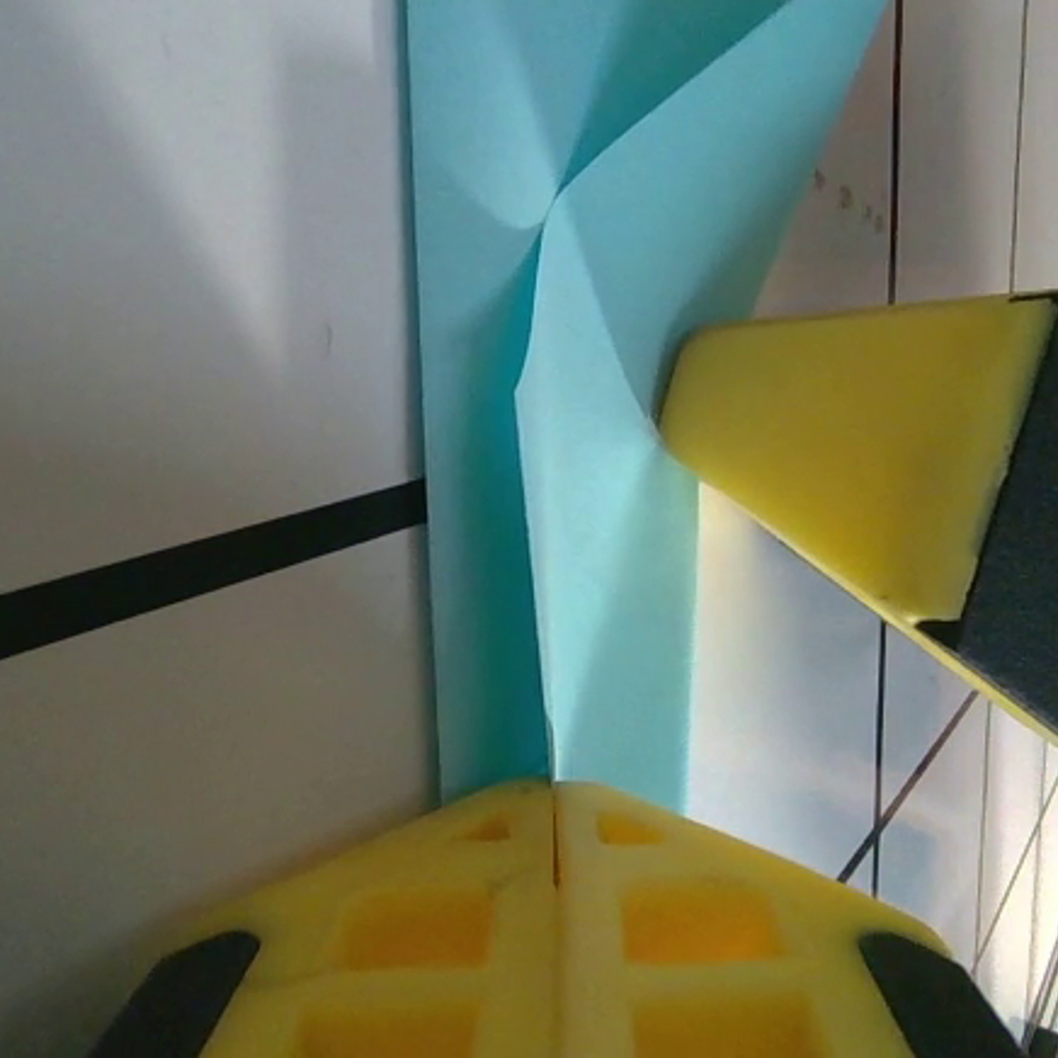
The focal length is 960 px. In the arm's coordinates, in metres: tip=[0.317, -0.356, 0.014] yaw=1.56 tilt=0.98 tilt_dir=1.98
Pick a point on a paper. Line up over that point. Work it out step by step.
Paper: pixel (634, 61)
Going straight down, the gripper lands at: (489, 811)
Gap right in the image ≈ 0.015 m
Gap up in the image ≈ 0.076 m
Image right, in the arm's axes = (cos(yaw), sin(yaw)) = (cos(1.56), sin(1.56)) = (0.011, 1.000)
Image up, in the arm's axes = (-sin(yaw), cos(yaw)) = (-1.000, 0.011)
Move = gap right × image right + gap up × image up = 0.015 × (0.011, 1.000) + 0.076 × (-1.000, 0.011) = (-0.076, 0.016) m
New position = tip + move = (0.317, -0.356) + (-0.076, 0.016) = (0.241, -0.340) m
Distance to move = √((-0.076)² + 0.016²) = 0.078 m
Already lined up (within 0.02 m)? 0.078 ≥ 0.02, so no
